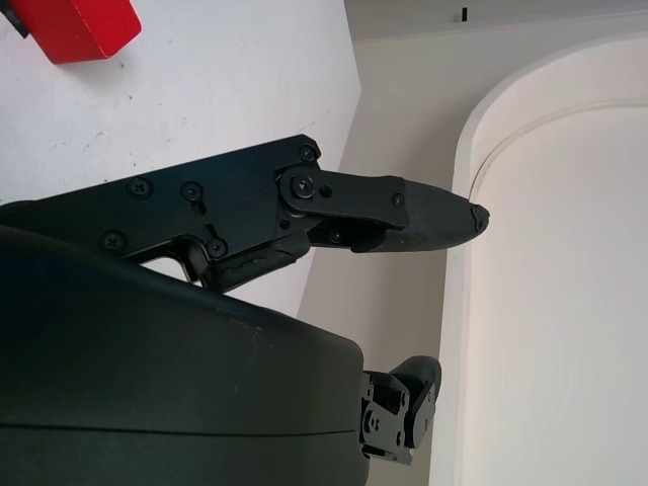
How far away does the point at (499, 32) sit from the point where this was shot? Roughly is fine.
It's roughly 99 cm from the lens.

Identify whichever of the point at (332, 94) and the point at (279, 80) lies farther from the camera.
My answer is the point at (332, 94).

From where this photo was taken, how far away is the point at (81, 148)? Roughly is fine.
It's about 31 cm away.

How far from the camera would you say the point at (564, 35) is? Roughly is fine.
91 cm, roughly.

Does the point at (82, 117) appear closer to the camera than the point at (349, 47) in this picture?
Yes

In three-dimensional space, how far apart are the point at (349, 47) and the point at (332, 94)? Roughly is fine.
Around 16 cm.

